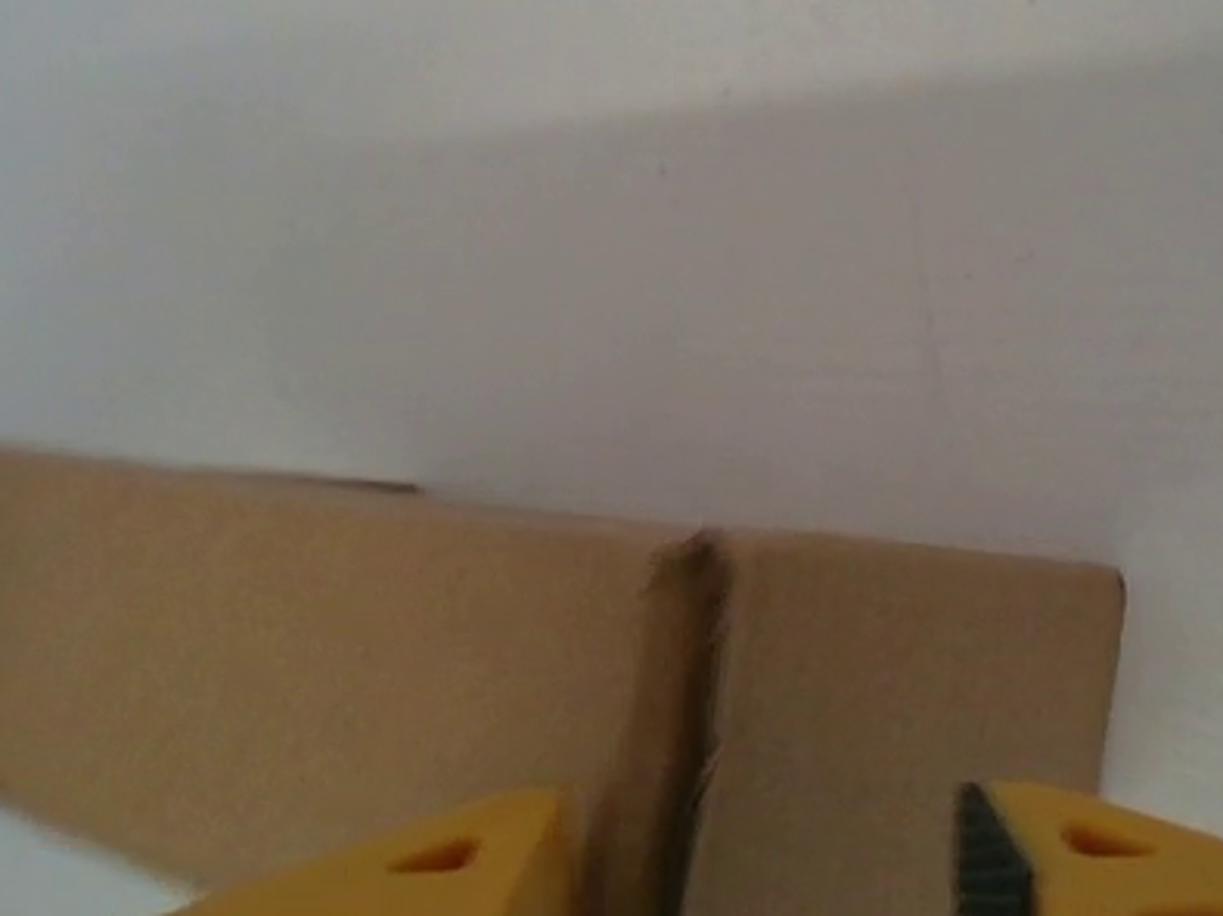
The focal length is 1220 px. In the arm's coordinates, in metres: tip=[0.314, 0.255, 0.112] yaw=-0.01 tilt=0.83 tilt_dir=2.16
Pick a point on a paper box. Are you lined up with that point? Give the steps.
Paper box: pixel (867, 737)
Going straight down, the gripper lands at: (840, 839)
Error right in the picture ≈ -0.002 m
Error up in the picture ≈ 0.007 m
Picture right, in the arm's axes = (cos(yaw), sin(yaw)) = (cos(-0.01), sin(-0.01)) = (1.000, -0.010)
Picture up, in the arm's axes = (-sin(yaw), cos(yaw)) = (0.010, 1.000)
Move = error right × picture right + error up × picture up = -0.002 × (1.000, -0.010) + 0.007 × (0.010, 1.000) = (-0.002, 0.007) m
New position = tip + move = (0.314, 0.255) + (-0.002, 0.007) = (0.312, 0.262) m
Length of the move = √((-0.002)² + 0.007²) = 0.007 m
Lined up (within 0.02 m)? 0.007 < 0.02, so yes
